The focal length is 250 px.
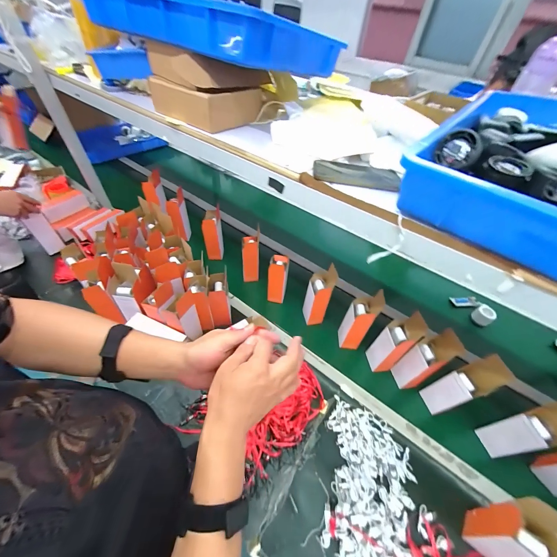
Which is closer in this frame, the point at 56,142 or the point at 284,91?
the point at 284,91

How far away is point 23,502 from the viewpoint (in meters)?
0.181

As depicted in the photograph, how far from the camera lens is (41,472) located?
0.669 feet

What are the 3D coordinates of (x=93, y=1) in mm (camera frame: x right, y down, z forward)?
(-431, -644, 579)

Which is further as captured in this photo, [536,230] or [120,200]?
[120,200]

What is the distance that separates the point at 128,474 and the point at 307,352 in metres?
0.570

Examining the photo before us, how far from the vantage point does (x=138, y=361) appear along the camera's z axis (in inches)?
13.82

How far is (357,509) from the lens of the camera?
1.736 ft

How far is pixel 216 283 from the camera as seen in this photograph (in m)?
0.740

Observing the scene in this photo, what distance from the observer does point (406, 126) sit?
51.8cm

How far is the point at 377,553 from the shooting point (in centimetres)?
50.3

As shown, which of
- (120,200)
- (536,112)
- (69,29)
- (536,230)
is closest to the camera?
(536,230)

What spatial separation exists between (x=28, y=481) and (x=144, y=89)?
2.843 feet

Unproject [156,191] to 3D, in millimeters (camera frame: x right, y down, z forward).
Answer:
(-521, -371, 1064)

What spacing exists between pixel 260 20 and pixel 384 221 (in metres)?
0.358

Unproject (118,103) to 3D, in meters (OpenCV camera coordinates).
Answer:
(-0.427, -0.467, 0.665)

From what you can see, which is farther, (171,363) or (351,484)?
(351,484)

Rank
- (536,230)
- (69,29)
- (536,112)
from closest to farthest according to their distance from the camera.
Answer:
(536,230)
(536,112)
(69,29)

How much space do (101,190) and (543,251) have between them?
1.491 m

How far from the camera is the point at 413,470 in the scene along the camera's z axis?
0.610m

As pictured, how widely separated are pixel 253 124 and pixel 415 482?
0.945 metres

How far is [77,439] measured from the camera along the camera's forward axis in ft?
0.816

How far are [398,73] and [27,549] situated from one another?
2.674 meters
